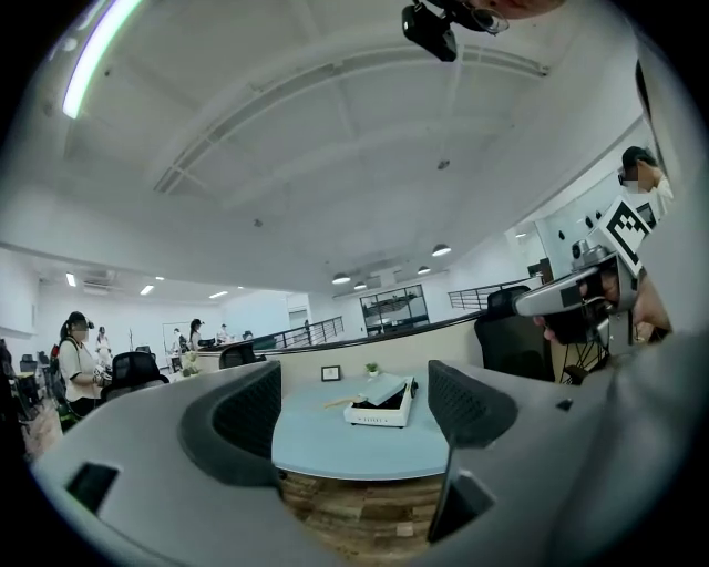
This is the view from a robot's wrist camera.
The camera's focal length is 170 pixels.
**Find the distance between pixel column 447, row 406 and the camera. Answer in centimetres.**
around 6.2 cm

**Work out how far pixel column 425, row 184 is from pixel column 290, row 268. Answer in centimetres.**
around 390.9 cm

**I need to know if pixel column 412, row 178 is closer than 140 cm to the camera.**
no

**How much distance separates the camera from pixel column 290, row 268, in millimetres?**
around 4462 mm

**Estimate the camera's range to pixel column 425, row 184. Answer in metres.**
around 2.945 m

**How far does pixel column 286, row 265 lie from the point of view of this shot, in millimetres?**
around 4294 mm

